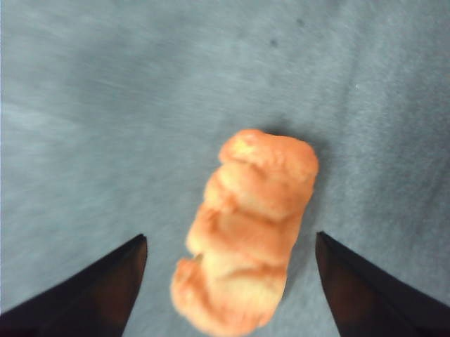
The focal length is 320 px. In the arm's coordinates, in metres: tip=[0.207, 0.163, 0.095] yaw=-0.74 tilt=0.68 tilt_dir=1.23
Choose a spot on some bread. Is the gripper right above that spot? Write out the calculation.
Bread: at (246, 232)
Going straight down, the gripper lands at: (254, 244)
Error right in the picture ≈ -0.004 m
Error up in the picture ≈ 0.006 m
Picture right, in the arm's axes = (cos(yaw), sin(yaw)) = (cos(-0.74), sin(-0.74)) = (0.738, -0.674)
Picture up, in the arm's axes = (-sin(yaw), cos(yaw)) = (0.674, 0.738)
Move = error right × picture right + error up × picture up = -0.004 × (0.738, -0.674) + 0.006 × (0.674, 0.738) = (0.001, 0.007) m
Goal = tip + move = (0.207, 0.163) + (0.001, 0.007) = (0.208, 0.170) m
Distance to move = √(0.001² + 0.007²) = 0.007 m
Lined up (within 0.02 m)? 0.007 < 0.02, so yes
